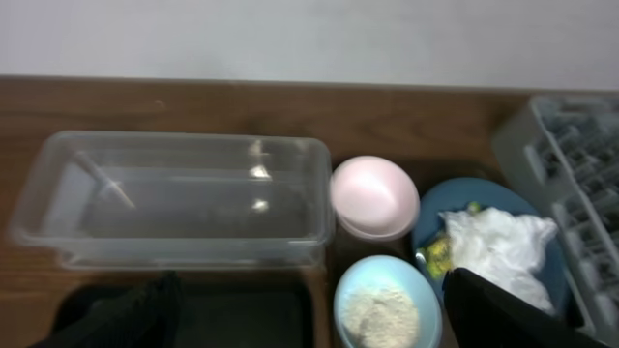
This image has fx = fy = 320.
Would the hand remain short of the light-blue bowl at 379,271 following a 40cm forward move along its axis? (Y/N)
N.
Is the gripper currently to the right of the light-blue bowl at 379,271, so that it must move left? (Y/N)
N.
How much do the fingers need to go left or right to get in line with the dark blue plate at 450,196? (in centimetres)
Right: 20.5cm.
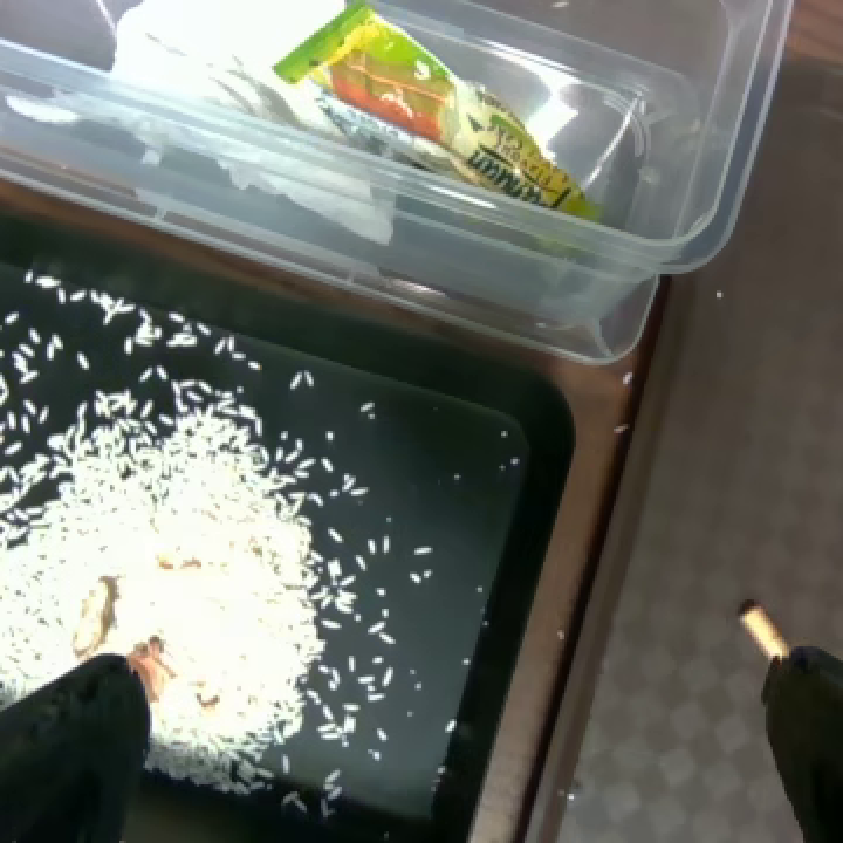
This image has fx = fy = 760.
Would the hand remain short of the black tray at 483,410 following a 10cm forward move along its axis? (Y/N)
Y.
Is the gripper currently to the right of the black tray at 483,410, so that it must move left? (Y/N)
N.
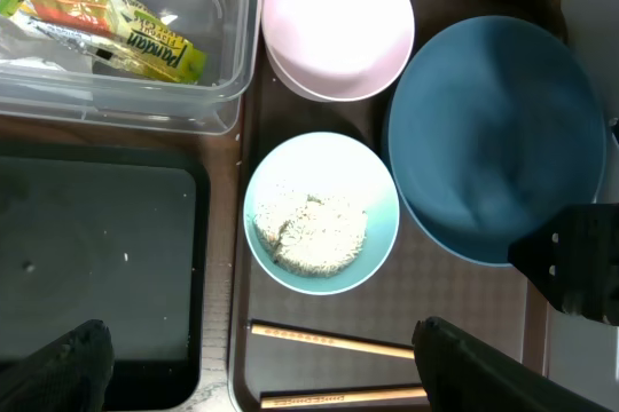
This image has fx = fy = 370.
Would the hand remain short of the black tray at 14,212 following a 26cm forward move along its axis? (Y/N)
N.
Is the gripper currently to the right of the black tray at 14,212, so that it must move left? (Y/N)
Y.
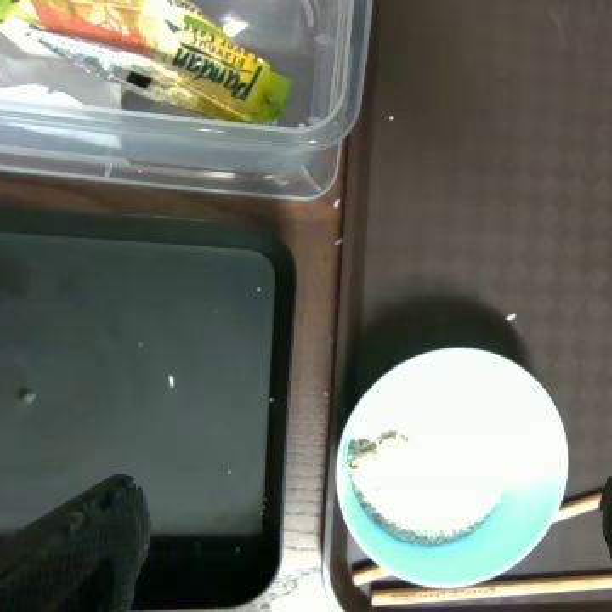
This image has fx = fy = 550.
Would the hand remain short of the black tray at 2,252 following a 40cm forward move along its axis? (Y/N)
N.
Is the gripper currently to the right of the black tray at 2,252, so that it must move left? (Y/N)
Y.
